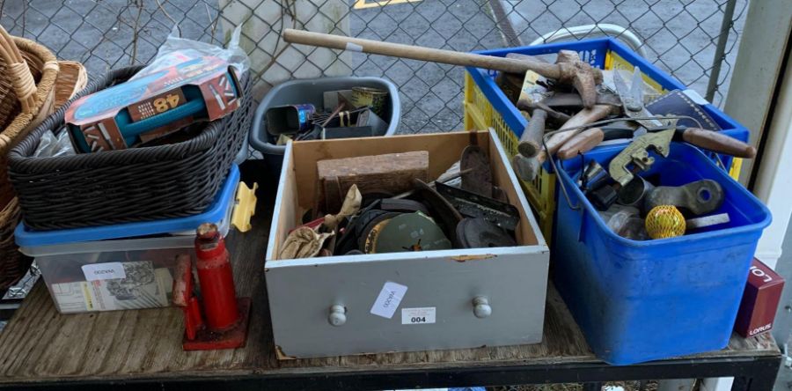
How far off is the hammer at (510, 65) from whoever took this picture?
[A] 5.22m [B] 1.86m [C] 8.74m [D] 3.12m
B
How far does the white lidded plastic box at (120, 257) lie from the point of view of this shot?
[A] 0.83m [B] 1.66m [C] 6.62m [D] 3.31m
B
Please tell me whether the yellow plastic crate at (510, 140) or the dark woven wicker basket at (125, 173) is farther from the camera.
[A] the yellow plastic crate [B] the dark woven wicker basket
A
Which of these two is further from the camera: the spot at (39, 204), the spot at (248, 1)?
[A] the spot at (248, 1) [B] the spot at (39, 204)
A
